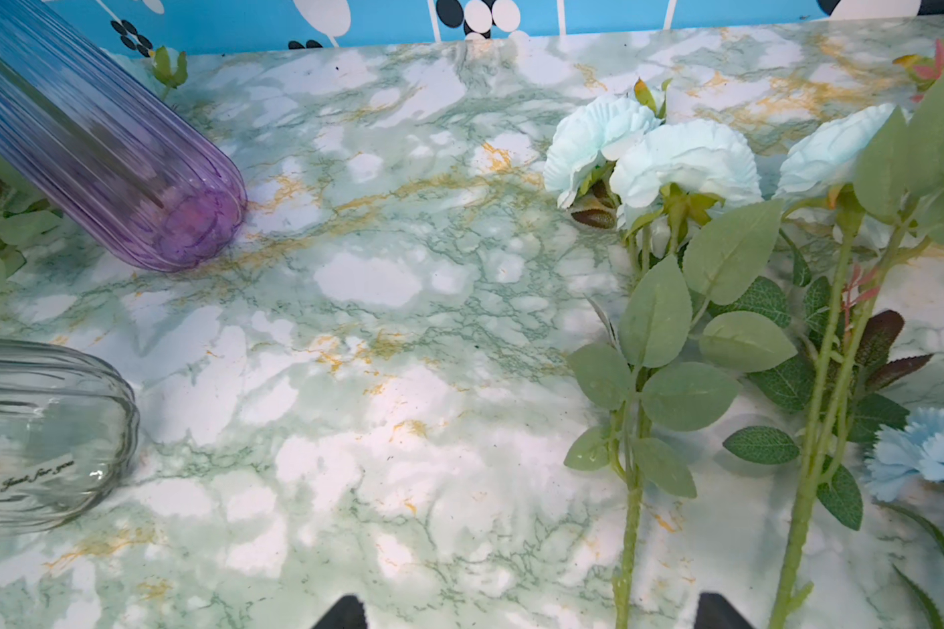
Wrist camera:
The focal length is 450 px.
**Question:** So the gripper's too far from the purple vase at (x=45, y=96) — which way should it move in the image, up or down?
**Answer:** up

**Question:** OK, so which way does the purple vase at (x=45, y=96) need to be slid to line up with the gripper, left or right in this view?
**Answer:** right

